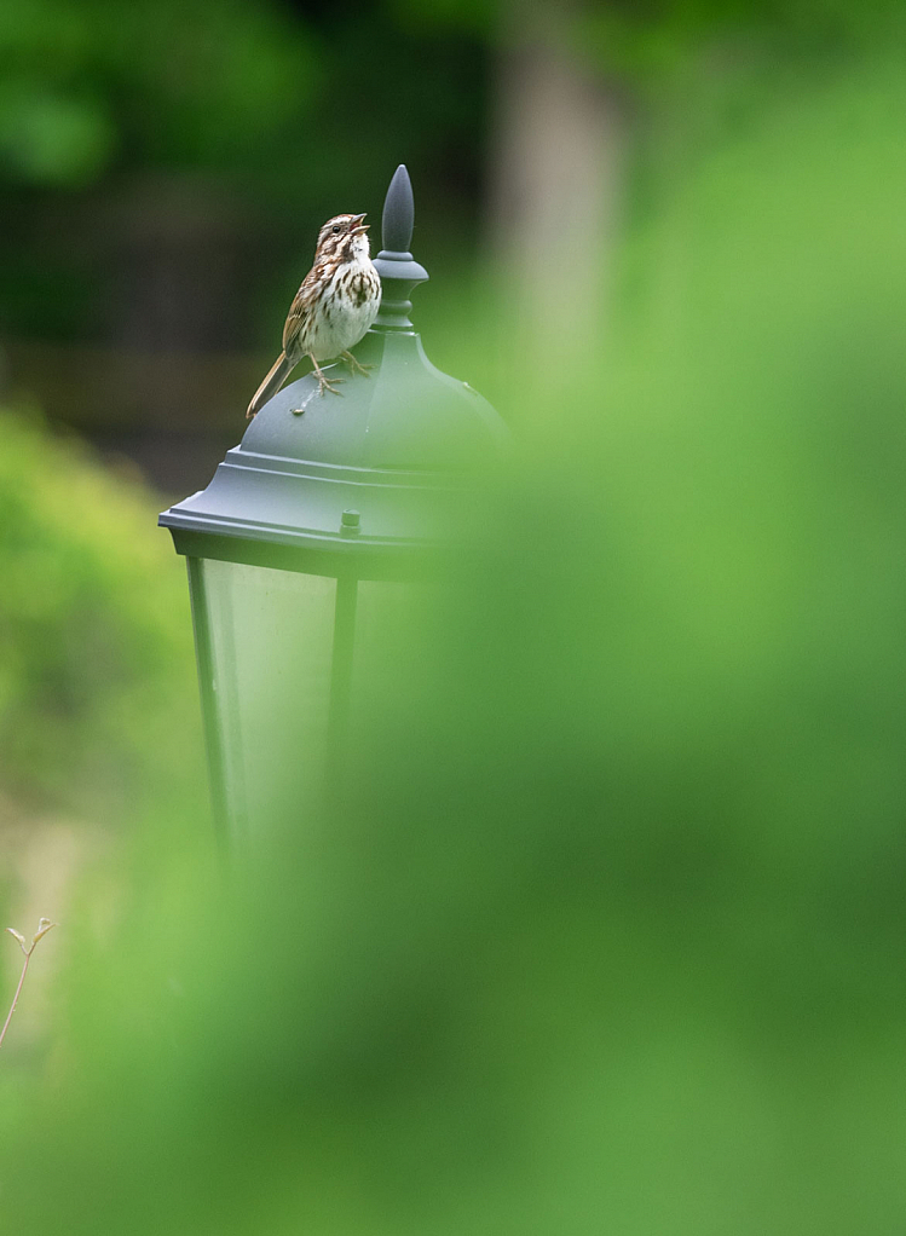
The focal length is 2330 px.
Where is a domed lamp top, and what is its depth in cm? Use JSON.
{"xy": [352, 446], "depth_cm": 135.0}
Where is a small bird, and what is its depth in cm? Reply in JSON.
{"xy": [328, 306], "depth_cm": 141.1}
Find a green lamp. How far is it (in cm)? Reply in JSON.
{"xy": [323, 546], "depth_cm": 131.2}
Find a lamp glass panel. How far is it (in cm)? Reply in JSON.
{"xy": [265, 685], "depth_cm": 142.1}
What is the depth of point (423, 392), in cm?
137.3
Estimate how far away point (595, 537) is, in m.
0.804
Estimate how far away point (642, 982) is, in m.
0.796
